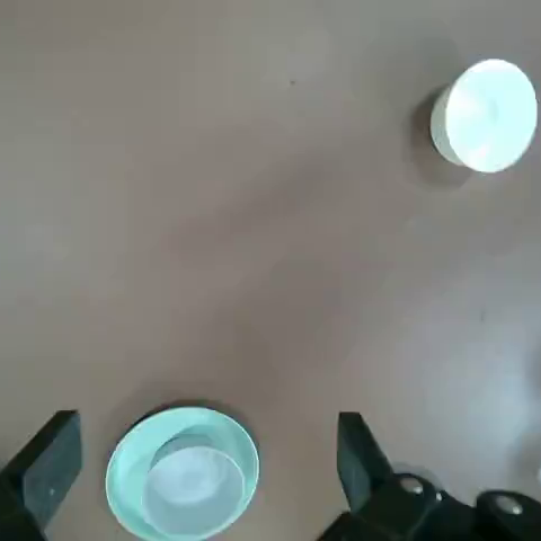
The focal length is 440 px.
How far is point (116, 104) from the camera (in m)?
0.451
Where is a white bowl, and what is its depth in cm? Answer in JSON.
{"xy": [486, 114], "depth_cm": 53.5}
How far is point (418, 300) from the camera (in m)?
0.568
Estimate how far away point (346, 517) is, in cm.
7.8
